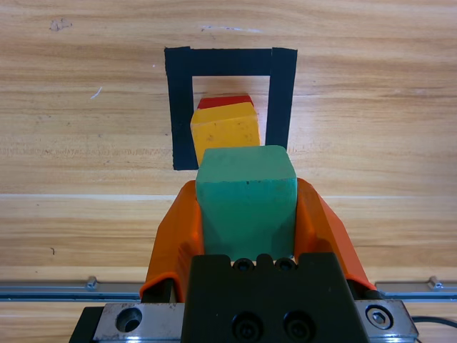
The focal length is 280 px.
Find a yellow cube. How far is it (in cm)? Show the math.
Position in the image: (230, 125)
Opposite edges: (192, 138), (258, 126)
Size in the image = sqrt((258 - 192)^2 + (138 - 126)^2) = 67 px
Physical size: about 3.8 cm
Distance from the camera = focal length * physical size / size in the image = 280 * 3.8 / 67 = 15.9 cm
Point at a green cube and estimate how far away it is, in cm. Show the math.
Position in the image: (246, 185)
Opposite edges: (199, 204), (296, 201)
Size in the image = sqrt((296 - 199)^2 + (204 - 201)^2) = 97 px
Physical size: about 4.1 cm
Distance from the camera = focal length * physical size / size in the image = 280 * 4.1 / 97 = 11.8 cm
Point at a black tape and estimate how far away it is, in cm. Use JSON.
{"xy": [186, 62], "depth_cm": 22.0}
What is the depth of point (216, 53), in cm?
21.7
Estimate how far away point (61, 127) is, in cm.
24.1
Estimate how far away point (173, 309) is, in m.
0.076
